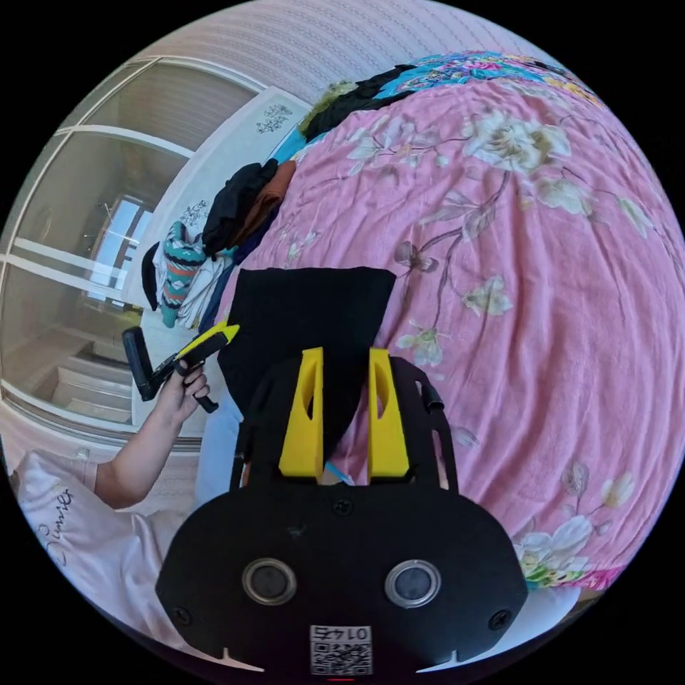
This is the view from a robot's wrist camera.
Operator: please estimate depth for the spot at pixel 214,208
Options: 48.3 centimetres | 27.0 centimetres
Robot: 48.3 centimetres
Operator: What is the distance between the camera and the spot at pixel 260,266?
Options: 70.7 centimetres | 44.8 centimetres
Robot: 44.8 centimetres
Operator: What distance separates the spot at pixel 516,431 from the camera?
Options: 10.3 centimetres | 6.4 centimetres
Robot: 10.3 centimetres
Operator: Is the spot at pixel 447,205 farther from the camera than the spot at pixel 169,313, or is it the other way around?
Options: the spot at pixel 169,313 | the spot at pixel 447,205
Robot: the spot at pixel 169,313
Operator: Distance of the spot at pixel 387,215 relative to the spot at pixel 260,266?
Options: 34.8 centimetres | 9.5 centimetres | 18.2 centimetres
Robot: 34.8 centimetres
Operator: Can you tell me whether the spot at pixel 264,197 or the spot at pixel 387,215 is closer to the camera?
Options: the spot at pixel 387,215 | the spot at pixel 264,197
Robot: the spot at pixel 387,215
